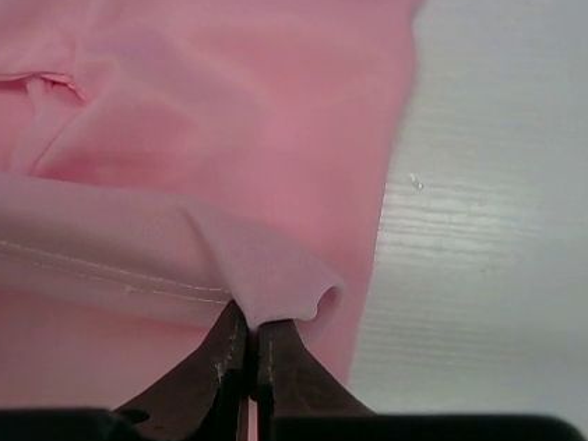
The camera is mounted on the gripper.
distance camera the point at (71, 119)
0.191 m
hey which is further back, the point at (451, 208) or the point at (165, 306)
the point at (451, 208)
Measure the point at (451, 208) to the point at (386, 66), straight line.
0.058 m
Based on this photo, what's the distance between the point at (71, 119) and the point at (165, 306)?
0.075 m
What depth would a depth sensor at the camera report for the point at (386, 66)?
0.202 m
Guess how far the point at (391, 214) is from the lens.
0.207 m
Kindly provide the distance between the point at (53, 32) and the point at (474, 357).
0.193 m
